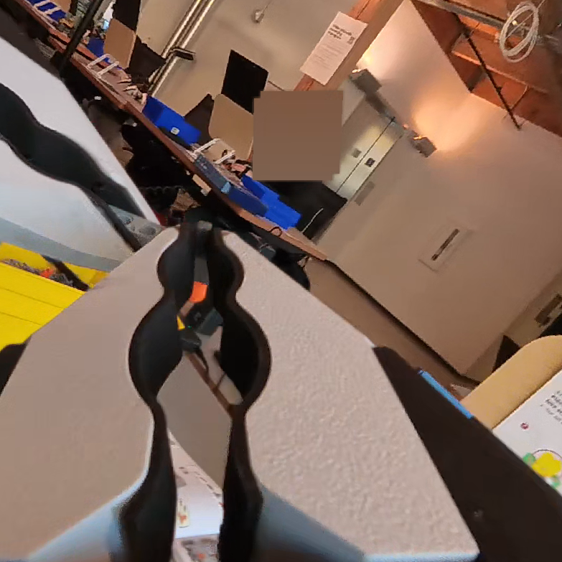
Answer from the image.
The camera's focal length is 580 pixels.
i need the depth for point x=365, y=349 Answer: Roughly 9.7 centimetres
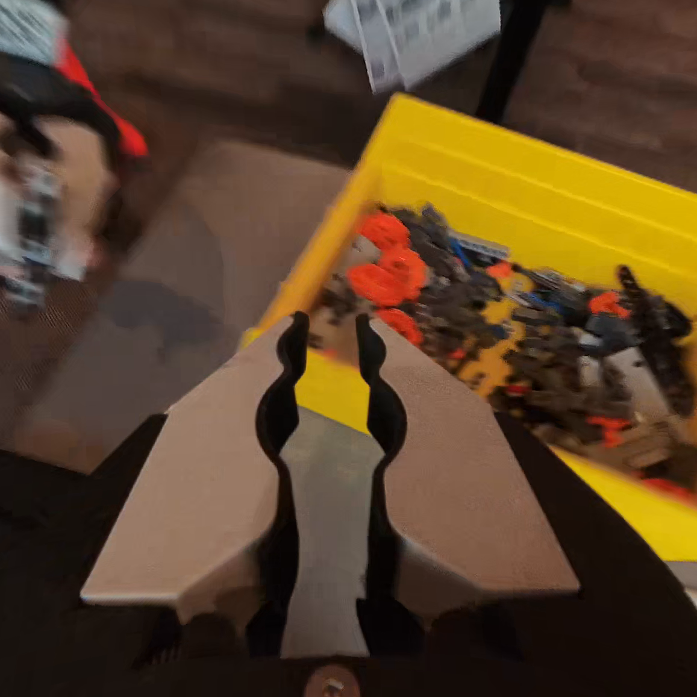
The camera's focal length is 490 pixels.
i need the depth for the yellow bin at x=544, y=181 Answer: Roughly 34.5 centimetres
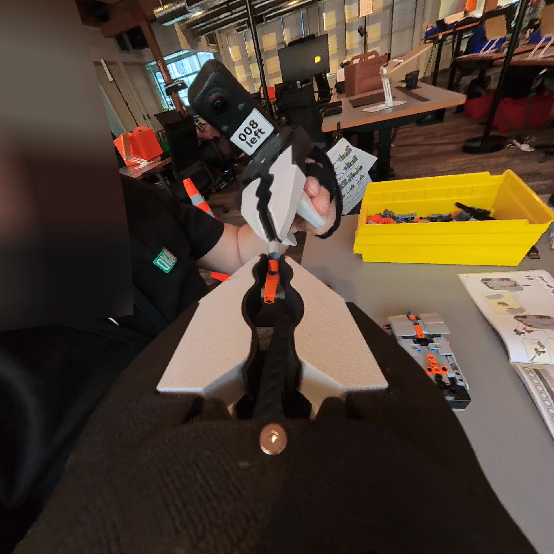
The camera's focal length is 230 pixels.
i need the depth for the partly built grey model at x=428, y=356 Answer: Roughly 29.2 centimetres
